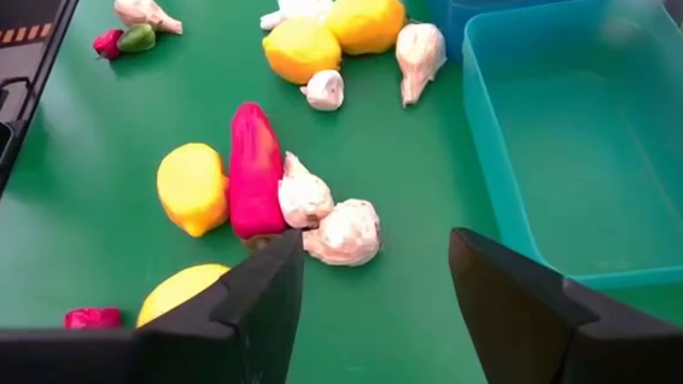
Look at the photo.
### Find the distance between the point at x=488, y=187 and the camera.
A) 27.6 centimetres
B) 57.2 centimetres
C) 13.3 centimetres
A

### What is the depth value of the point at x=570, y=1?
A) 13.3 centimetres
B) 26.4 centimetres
B

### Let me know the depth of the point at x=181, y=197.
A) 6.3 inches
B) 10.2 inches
B

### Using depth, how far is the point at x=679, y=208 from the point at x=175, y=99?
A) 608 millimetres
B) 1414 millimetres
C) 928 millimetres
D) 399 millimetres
D

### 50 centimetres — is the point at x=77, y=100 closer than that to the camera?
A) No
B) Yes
B

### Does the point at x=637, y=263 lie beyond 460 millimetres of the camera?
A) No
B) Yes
A

